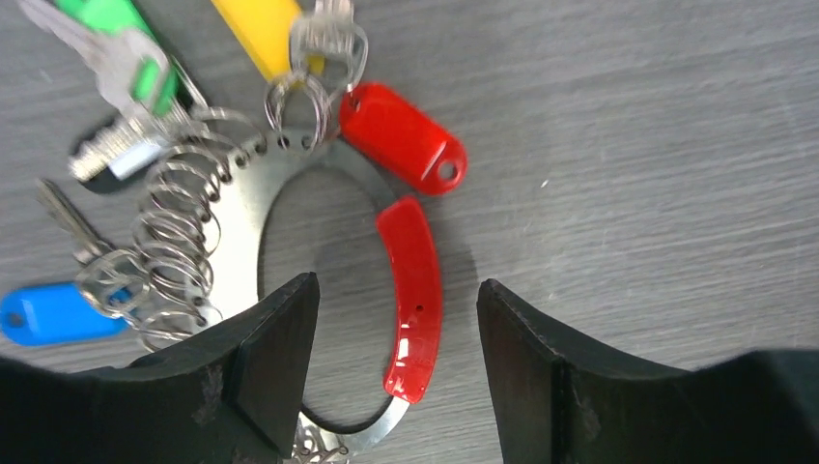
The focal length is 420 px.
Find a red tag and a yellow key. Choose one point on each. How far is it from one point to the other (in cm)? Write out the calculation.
Red tag: at (387, 130), depth ~ 13.5 cm
Yellow key: at (260, 19), depth ~ 12.5 cm
Offset in the image plane ~ 4.9 cm
Depth offset = 13.5 - 12.5 = 1.0 cm
Total distance = sqrt(offset in the image plane**2 + depth offset**2) = sqrt(4.9**2 + 1.0**2) = 5.0 cm
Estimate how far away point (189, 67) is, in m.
0.134
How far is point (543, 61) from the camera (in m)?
0.138
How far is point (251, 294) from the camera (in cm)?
15.2
